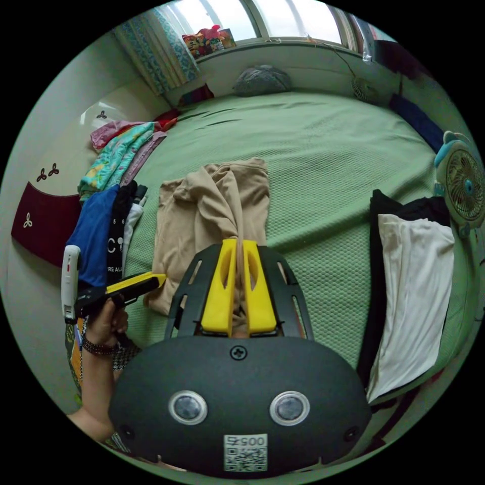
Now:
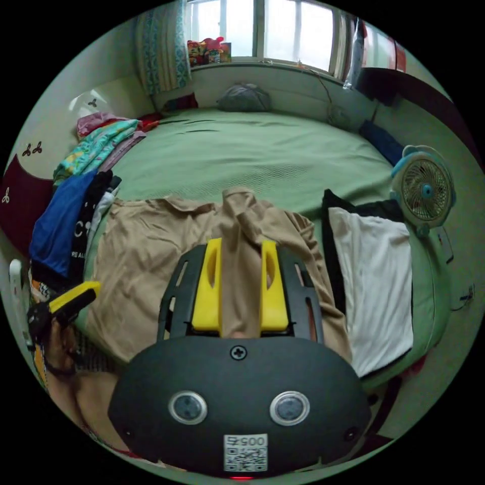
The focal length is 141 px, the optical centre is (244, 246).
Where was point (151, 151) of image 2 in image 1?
[173, 152]
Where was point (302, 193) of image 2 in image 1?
[345, 189]
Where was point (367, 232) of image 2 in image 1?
[416, 243]
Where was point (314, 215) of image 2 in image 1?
[362, 218]
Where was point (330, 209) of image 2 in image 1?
[380, 216]
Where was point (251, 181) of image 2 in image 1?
[287, 178]
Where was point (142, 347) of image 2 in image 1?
hidden
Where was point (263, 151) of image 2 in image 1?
[295, 139]
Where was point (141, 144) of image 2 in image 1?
[162, 146]
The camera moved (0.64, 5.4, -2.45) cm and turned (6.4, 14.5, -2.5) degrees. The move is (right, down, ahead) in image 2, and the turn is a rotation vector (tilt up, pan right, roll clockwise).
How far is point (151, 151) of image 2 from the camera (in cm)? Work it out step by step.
In image 1: (173, 152)
Lens distortion: too large to triangulate
Estimated depth: about 49.4 cm
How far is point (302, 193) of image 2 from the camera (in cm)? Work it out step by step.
In image 1: (345, 189)
Lens distortion: too large to triangulate
Estimated depth: about 34.0 cm
